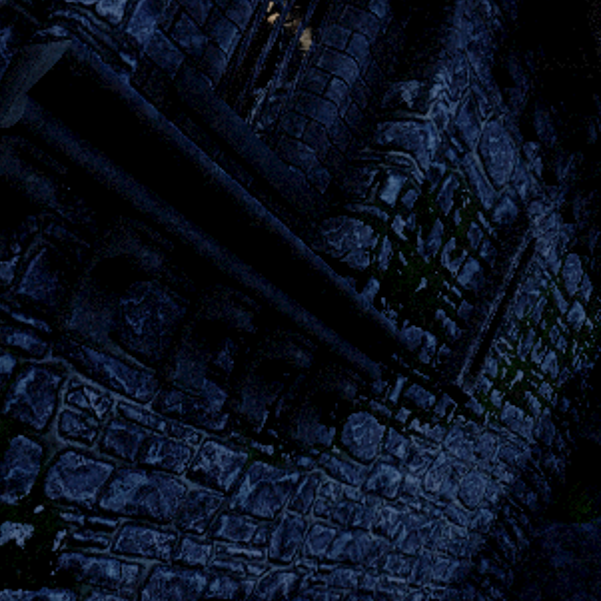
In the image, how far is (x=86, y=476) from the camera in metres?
4.43

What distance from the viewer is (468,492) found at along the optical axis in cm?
983

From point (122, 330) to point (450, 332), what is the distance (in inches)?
189

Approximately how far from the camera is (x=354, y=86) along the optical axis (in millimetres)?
6352

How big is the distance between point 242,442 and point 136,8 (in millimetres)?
3587

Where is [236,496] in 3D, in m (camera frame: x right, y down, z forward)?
(-0.61, 1.83, 5.80)

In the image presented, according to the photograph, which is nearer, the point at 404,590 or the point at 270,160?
the point at 270,160

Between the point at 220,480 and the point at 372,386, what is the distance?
2.22 meters

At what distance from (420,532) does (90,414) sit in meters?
6.03

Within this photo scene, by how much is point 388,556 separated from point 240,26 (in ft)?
21.6

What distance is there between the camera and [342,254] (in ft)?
20.2

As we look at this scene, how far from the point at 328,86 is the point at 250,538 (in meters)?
4.31

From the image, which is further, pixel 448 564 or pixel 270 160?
pixel 448 564

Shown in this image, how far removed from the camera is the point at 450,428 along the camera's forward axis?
29.0 feet

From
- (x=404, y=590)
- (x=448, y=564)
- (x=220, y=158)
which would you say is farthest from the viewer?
(x=448, y=564)

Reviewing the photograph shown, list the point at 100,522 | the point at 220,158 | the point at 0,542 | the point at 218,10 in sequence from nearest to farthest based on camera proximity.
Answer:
the point at 0,542, the point at 100,522, the point at 218,10, the point at 220,158

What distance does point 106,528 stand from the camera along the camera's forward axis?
4685 millimetres

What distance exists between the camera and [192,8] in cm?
476

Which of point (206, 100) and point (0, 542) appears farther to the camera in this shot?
point (206, 100)

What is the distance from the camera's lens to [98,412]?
439 cm

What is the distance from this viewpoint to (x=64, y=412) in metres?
4.17

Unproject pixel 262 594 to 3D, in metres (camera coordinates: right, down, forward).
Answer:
(-0.41, 3.07, 6.49)

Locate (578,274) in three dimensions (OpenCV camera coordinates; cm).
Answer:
(411, -34, 1081)
